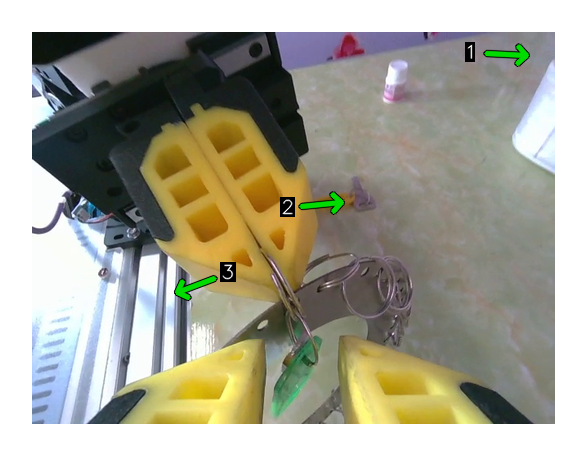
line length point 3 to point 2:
195 millimeters
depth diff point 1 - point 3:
212 millimeters
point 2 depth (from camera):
355 millimeters
